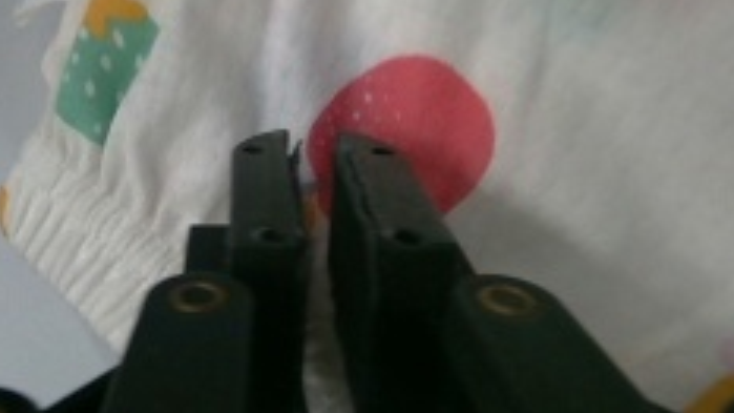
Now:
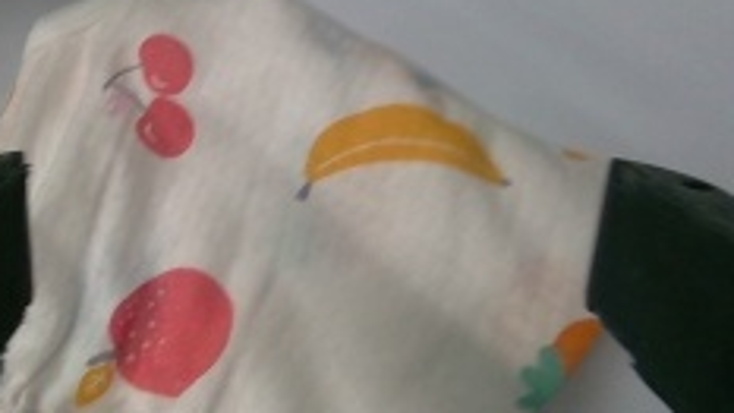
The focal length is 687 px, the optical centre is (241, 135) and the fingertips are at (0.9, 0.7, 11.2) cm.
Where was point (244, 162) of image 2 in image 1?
out of view
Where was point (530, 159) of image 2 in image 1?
out of view
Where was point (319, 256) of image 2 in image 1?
[631, 10]
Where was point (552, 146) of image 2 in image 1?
out of view
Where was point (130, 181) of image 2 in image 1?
out of view
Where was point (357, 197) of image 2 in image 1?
out of view
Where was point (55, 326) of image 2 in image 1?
[230, 148]
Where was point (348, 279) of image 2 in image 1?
[689, 36]
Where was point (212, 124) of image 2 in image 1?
out of view
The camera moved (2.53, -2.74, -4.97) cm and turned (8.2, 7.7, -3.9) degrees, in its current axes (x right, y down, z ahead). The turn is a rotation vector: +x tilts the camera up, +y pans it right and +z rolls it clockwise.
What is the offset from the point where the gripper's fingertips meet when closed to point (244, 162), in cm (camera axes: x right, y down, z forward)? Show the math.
Same point in image 1: out of view, so can't triangulate
Estimated depth ≈ 16.6 cm
Right of the camera = (x - centre x) × depth / focal length = (244 - 241) × 16.6 / 687 = 0.1 cm
Down from the camera = (y - centre y) × depth / focal length = (162 - 135) × 16.6 / 687 = 0.7 cm
Offset = (right, down, depth) - fingertips = (0.1, 0.7, 16.6) - (0.9, 0.7, 11.2) = (-0.8, 0.0, 5.4) cm
Is that point where the fingertips would close? no
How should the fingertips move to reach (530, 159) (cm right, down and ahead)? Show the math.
Same point in image 1: out of view, so can't triangulate
Estimated depth ≈ 15.4 cm
Right of the camera = (x - centre x) × depth / focal length = (530 - 241) × 15.4 / 687 = 6.5 cm
Down from the camera = (y - centre y) × depth / focal length = (159 - 135) × 15.4 / 687 = 0.5 cm
Offset = (right, down, depth) - fingertips = (6.5, 0.5, 15.4) - (0.9, 0.7, 11.2) = (5.6, -0.2, 4.2) cm
Is that point where the fingertips would close? no
